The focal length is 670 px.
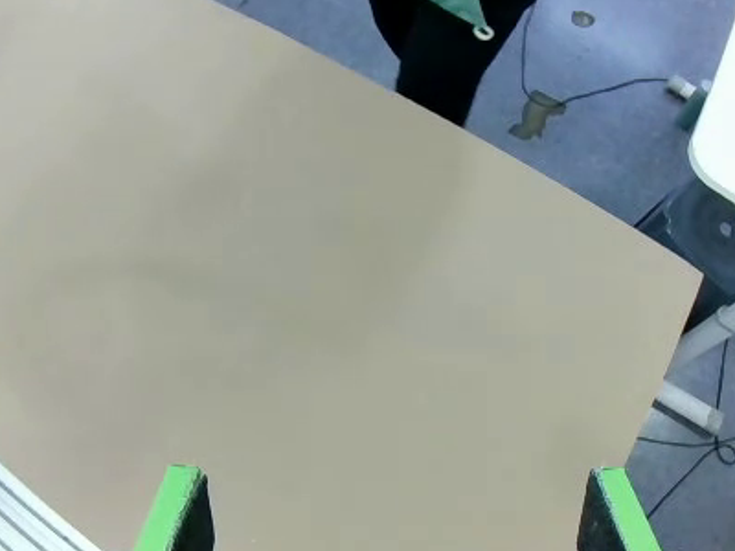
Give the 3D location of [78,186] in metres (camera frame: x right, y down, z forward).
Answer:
(-0.331, -0.102, 0.709)

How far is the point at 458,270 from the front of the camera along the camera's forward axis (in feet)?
2.272

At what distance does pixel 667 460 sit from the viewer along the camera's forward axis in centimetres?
149.3

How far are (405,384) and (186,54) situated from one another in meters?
0.491

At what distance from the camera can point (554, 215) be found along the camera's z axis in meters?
0.726

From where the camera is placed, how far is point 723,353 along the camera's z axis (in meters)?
1.609

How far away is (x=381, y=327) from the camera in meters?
0.664

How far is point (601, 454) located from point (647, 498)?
1.009m

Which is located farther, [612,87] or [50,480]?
[612,87]

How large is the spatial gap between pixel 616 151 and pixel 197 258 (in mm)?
1515

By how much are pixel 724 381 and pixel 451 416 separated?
129.1 cm

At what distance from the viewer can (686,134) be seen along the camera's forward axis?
6.202ft

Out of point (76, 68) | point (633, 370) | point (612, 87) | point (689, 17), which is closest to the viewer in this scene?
point (633, 370)

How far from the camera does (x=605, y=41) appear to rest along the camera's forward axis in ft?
6.627

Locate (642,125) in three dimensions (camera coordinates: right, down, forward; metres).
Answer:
(0.837, -0.464, 1.889)

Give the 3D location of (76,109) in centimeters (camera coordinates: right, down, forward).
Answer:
(-36.0, -20.5, 75.2)

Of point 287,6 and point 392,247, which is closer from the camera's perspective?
point 392,247

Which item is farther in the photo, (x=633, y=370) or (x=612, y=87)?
(x=612, y=87)

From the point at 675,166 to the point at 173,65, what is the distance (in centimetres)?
157.4

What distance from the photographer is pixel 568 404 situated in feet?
2.105

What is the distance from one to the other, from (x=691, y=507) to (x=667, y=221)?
741 millimetres

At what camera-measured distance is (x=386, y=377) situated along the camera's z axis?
64.4cm

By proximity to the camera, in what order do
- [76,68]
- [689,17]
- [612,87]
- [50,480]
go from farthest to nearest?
[689,17]
[612,87]
[76,68]
[50,480]
